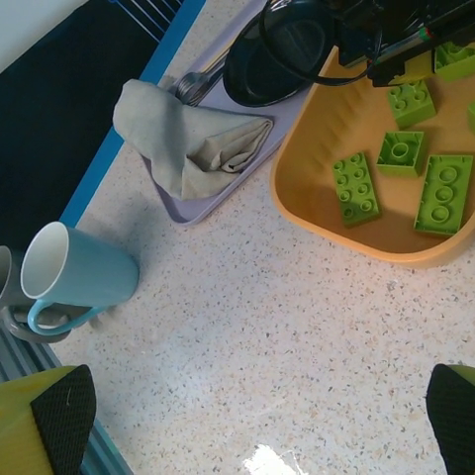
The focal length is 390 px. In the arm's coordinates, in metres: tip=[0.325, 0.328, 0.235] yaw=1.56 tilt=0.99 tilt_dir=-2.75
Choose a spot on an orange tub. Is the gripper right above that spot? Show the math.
Orange tub: at (332, 213)
Where the gripper would land: (426, 402)
Gap right in the picture: about -0.051 m
Gap up in the picture: about 0.157 m
Picture right, in the arm's axes = (cos(yaw), sin(yaw)) = (cos(1.56), sin(1.56)) = (0.011, 1.000)
Picture up, in the arm's axes = (-sin(yaw), cos(yaw)) = (-1.000, 0.011)
Move = gap right * picture right + gap up * picture up = -0.051 * (0.011, 1.000) + 0.157 * (-1.000, 0.011) = (-0.158, -0.049) m
Goal = tip + move = (0.325, 0.328) + (-0.158, -0.049) = (0.167, 0.279) m
Length of the move = sqrt((-0.158)^2 + (-0.049)^2) = 0.165 m
Lined up (within 0.02 m)? 0.165 >= 0.02, so no
